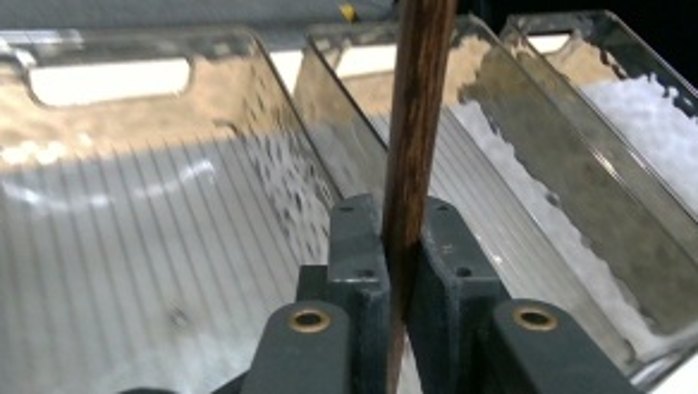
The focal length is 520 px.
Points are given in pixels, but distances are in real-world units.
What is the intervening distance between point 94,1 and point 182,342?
4.380 feet

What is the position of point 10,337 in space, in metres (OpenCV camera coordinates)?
(-0.154, 0.064, 0.232)

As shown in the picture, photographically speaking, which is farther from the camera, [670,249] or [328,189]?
[670,249]

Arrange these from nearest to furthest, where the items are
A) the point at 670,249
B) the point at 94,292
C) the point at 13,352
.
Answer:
the point at 13,352, the point at 94,292, the point at 670,249

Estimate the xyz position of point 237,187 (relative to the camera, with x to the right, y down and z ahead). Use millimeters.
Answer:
(-69, -6, 322)

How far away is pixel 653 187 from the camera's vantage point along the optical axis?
0.34 metres

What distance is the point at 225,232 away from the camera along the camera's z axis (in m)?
0.30

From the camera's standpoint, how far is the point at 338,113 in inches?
12.05

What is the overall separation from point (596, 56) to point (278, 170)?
36.8 centimetres

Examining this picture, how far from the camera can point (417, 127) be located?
78 mm

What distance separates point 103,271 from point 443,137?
26.6 cm

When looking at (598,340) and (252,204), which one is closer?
(252,204)

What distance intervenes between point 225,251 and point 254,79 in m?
0.10

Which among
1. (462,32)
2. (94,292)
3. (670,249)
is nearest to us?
(94,292)

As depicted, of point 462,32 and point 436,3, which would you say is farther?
point 462,32

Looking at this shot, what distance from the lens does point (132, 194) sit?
0.970ft

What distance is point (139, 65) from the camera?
29.0 cm

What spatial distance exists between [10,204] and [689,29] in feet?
3.96

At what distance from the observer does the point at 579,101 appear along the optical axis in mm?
381

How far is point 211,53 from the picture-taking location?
0.966 ft

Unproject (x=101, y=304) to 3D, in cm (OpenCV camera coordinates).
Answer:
(-12.2, 5.3, 25.3)

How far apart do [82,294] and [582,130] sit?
33.8 centimetres

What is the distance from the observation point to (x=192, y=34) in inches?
11.04
